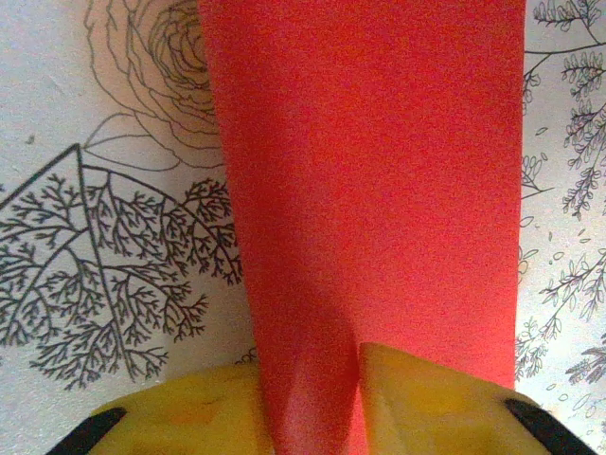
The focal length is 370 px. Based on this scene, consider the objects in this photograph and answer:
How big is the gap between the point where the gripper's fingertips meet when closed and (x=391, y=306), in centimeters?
2.5

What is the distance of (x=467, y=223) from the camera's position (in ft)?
0.34

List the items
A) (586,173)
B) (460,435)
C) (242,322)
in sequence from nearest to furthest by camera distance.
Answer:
(460,435), (242,322), (586,173)

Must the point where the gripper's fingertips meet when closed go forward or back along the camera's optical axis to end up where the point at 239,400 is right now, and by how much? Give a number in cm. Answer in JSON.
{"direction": "back", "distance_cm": 2.7}

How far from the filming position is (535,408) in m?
0.06

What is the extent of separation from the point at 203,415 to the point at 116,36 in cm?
6.9

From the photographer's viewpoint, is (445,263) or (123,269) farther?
(445,263)

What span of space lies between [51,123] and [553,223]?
0.14 metres

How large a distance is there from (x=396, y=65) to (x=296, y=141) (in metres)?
0.03

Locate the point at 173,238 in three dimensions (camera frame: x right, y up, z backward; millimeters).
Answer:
(-26, -2, -73)

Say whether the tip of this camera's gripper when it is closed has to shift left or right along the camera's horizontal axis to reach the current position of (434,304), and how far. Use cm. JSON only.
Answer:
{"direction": "right", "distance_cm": 3.5}

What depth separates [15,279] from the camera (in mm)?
64

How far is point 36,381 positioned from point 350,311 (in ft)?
0.22

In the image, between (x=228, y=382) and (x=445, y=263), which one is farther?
(x=445, y=263)

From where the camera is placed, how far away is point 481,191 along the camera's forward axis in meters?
0.10

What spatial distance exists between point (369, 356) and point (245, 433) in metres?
0.03

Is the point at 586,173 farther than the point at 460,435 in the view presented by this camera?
Yes

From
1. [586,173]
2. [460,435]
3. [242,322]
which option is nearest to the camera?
[460,435]

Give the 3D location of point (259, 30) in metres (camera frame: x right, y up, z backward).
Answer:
(-0.009, 0.037, -0.070)

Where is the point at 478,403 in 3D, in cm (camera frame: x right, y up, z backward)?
(3.0, -3.0, -6.3)

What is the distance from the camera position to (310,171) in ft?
0.26

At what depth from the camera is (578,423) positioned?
158mm

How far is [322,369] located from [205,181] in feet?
0.17

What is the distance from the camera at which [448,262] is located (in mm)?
103

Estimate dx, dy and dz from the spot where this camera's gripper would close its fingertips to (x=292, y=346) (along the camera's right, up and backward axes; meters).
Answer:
(-0.005, 0.007, 0.009)

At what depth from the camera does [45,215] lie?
64mm

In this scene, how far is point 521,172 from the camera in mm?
109
